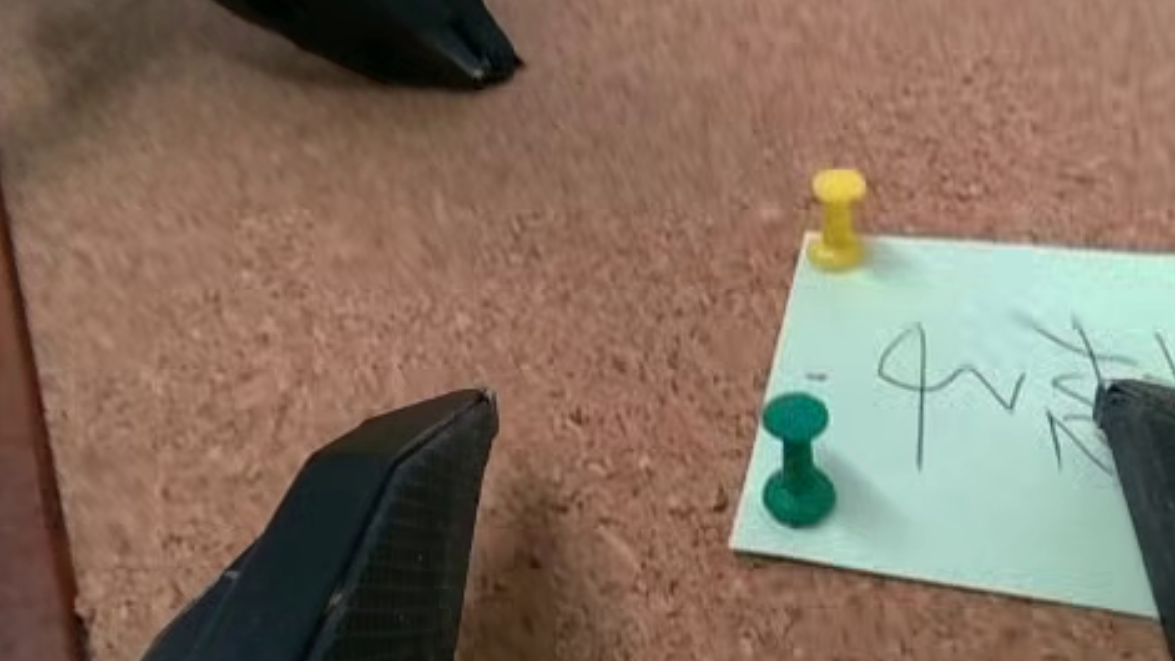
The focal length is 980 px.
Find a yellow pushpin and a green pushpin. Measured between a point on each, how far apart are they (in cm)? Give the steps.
Yellow pushpin: at (839, 190), depth ≈ 12.6 cm
Green pushpin: at (799, 492), depth ≈ 10.7 cm
Difference across the image ≈ 3.6 cm
Depth difference = 12.6 - 10.7 = 1.9 cm
Total distance = √(difference across the image² + depth difference²) = √(3.6² + 1.9²) = 4.1 cm
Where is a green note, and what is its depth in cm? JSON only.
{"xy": [954, 360], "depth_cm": 12.0}
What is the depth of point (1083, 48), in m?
0.162
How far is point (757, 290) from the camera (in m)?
0.132
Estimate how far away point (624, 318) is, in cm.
13.2
